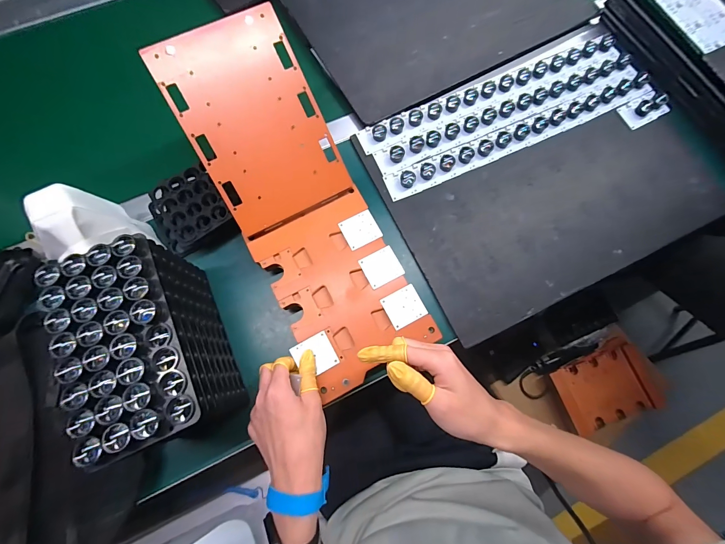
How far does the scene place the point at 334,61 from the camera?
537 mm

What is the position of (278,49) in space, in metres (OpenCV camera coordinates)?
(-0.102, -0.272, 0.401)

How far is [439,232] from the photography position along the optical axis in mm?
479

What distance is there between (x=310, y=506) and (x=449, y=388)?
180 millimetres

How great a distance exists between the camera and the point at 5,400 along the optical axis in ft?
1.27

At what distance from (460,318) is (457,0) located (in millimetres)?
567

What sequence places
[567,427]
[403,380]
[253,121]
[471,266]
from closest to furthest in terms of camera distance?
1. [403,380]
2. [253,121]
3. [471,266]
4. [567,427]

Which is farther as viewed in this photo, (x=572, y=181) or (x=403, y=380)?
(x=572, y=181)

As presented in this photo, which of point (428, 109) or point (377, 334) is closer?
point (377, 334)

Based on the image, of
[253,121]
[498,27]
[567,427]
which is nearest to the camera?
[253,121]

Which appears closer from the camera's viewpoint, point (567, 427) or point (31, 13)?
point (31, 13)

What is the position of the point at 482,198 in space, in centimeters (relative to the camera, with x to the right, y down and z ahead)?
(18.3, -11.1, 49.2)

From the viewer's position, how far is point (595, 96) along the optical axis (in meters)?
0.52

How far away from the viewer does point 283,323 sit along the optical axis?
45.3 cm

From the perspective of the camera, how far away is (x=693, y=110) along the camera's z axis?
0.51 metres

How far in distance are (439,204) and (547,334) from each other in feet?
2.27

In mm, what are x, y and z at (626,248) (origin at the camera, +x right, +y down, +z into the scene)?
(386, -34, 471)

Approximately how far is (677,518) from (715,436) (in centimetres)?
116.5

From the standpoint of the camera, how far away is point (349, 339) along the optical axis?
41.4 cm

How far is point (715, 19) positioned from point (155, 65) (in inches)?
31.37

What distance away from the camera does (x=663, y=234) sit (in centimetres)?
47.6

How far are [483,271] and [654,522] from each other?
0.31 meters

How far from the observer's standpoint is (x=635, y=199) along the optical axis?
484 millimetres
